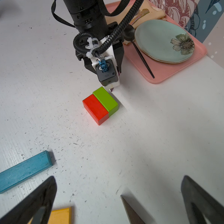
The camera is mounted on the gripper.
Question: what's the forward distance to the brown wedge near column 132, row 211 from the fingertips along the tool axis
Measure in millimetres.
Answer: approx. 52 millimetres

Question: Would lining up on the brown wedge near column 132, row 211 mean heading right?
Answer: yes

